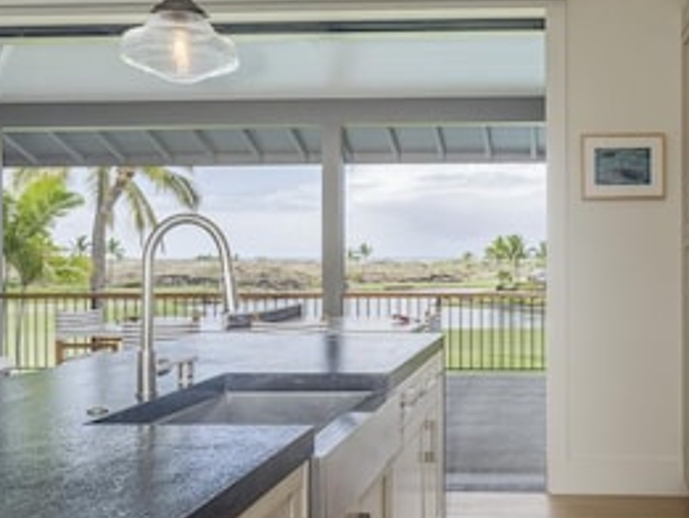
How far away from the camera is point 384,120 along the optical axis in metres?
5.88

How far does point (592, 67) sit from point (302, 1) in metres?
1.51

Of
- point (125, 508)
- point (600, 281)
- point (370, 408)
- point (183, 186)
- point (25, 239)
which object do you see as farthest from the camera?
point (183, 186)

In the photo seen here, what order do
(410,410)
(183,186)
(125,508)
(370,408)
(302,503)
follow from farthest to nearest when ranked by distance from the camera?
(183,186)
(410,410)
(370,408)
(302,503)
(125,508)

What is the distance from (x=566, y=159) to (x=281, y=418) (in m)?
2.24

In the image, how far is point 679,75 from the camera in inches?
148

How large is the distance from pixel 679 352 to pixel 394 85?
2.93 meters

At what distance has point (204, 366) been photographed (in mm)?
2566

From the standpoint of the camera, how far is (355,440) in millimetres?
1879

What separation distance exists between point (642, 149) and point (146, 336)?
2.73 metres

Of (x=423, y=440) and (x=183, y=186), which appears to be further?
(x=183, y=186)

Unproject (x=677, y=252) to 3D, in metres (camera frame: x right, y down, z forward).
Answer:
(1.65, -0.03, 3.79)

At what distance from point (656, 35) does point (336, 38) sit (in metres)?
1.93

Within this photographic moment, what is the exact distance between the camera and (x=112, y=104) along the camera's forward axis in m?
7.00

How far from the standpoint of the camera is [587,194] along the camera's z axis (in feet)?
12.8

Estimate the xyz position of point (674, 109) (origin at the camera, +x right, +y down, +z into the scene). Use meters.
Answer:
(1.64, -0.75, 3.79)

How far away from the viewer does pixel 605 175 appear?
3.88m

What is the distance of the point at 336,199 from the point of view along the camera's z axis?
5.79 meters

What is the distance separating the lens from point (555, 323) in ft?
13.1

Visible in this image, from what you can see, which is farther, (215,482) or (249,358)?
(249,358)

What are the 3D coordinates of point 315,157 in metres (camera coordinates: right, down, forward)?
(-0.24, -1.02, 8.39)

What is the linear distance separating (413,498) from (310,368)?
0.60 m
